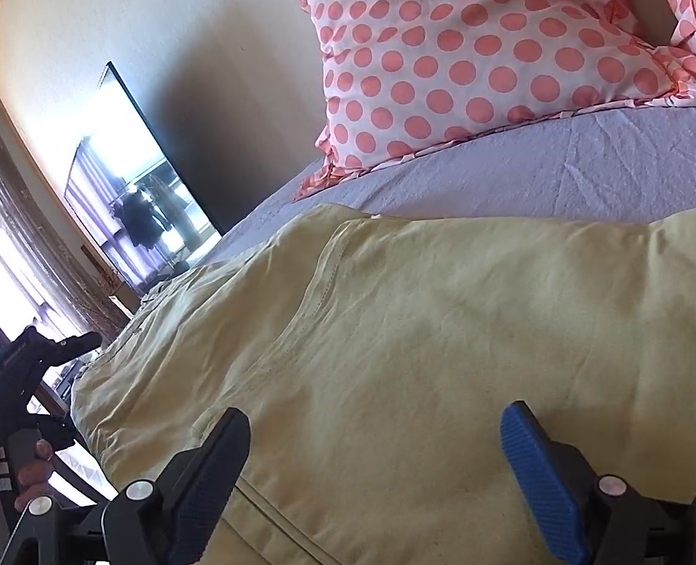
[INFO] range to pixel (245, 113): 80 cm.
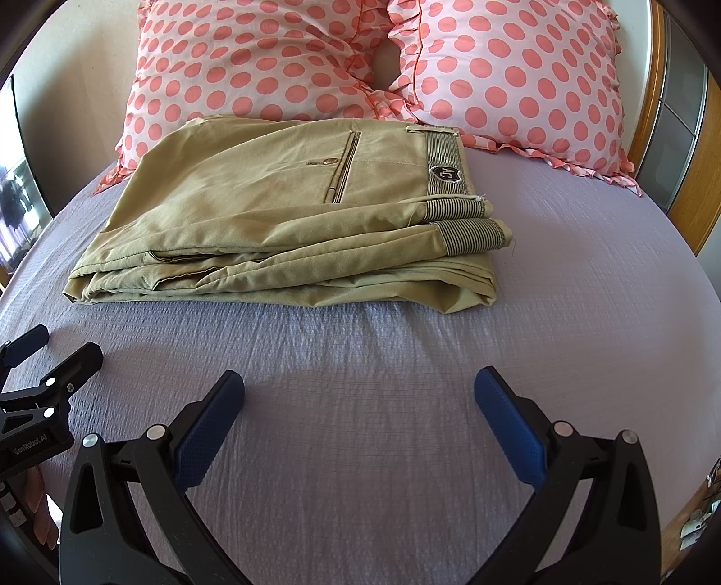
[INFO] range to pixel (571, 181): 26 cm.
